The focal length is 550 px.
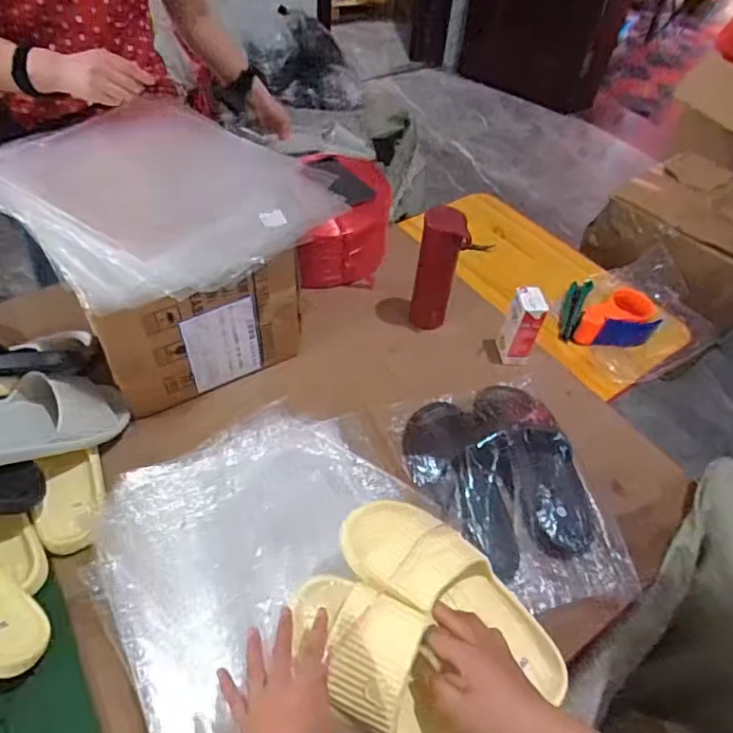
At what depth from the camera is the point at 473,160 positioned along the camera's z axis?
2.24 meters

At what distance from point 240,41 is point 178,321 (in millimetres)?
1873

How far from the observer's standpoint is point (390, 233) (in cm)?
108.7

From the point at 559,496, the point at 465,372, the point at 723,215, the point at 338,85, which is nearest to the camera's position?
the point at 559,496

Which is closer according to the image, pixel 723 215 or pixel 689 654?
pixel 689 654

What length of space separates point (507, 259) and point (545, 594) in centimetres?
62.6

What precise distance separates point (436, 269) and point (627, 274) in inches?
16.84

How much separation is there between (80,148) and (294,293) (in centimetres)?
38.7

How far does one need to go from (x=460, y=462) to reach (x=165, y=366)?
42.4cm

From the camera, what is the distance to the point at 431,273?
0.90 m

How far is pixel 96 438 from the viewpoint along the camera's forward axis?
752 mm

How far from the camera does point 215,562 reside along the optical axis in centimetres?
66.9

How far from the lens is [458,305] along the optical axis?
968mm

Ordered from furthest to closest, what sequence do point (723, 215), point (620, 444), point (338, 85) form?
1. point (338, 85)
2. point (723, 215)
3. point (620, 444)

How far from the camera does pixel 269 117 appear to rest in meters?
1.21

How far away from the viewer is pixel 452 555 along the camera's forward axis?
56.2 centimetres

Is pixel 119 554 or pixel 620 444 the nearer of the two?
pixel 119 554

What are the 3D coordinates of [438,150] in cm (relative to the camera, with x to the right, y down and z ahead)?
(29.9, -90.6, 232.2)

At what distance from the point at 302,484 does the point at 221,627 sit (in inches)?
7.58

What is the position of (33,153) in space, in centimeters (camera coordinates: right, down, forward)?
(-48.1, -30.7, 80.1)

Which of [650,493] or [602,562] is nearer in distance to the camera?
[602,562]

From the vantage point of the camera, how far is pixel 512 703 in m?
0.45

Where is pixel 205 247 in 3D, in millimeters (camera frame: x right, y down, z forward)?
(-208, -153, 713)
